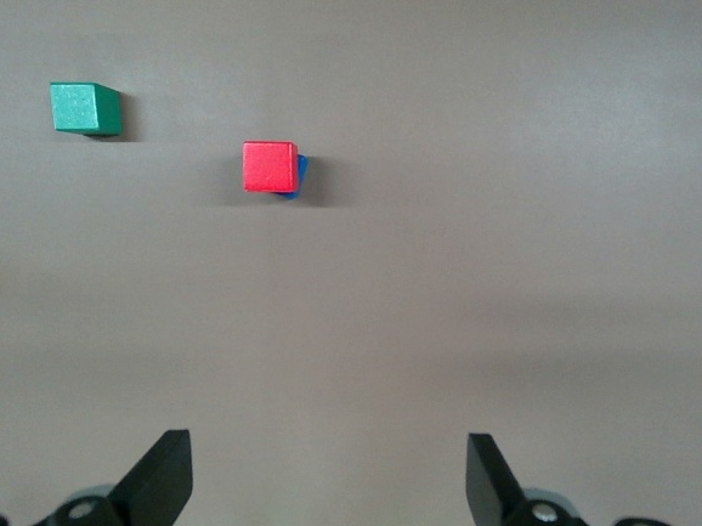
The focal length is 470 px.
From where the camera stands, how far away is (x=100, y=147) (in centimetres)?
56.5

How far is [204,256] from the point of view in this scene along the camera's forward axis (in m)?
0.585

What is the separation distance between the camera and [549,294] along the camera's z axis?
584 mm

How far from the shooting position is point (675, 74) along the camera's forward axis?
53.6 cm

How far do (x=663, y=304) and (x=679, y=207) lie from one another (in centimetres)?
12.3

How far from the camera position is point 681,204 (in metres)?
0.561

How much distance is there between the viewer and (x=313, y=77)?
54.6cm

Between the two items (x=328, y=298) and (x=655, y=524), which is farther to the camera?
(x=328, y=298)

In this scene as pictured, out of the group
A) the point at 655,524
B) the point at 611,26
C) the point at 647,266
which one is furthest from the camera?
the point at 647,266

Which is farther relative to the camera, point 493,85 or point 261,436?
point 261,436

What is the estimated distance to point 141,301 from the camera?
1.956 feet

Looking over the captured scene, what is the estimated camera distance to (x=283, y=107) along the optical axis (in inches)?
21.75

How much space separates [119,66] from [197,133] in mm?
113

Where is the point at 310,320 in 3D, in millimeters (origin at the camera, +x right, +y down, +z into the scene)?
(-51, 72, 596)

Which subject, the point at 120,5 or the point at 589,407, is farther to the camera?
the point at 589,407

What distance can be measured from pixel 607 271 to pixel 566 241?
2.67 inches

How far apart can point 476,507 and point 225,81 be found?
1.752 ft

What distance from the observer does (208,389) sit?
61.5cm

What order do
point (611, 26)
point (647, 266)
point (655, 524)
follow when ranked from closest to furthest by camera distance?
point (655, 524) < point (611, 26) < point (647, 266)

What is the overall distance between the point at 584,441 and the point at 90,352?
66.5 cm

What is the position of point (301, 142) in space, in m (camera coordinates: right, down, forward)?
(-0.058, -0.141, 0.559)

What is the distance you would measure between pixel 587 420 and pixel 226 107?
609 millimetres

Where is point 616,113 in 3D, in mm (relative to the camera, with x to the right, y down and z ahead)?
(313, -176, 545)
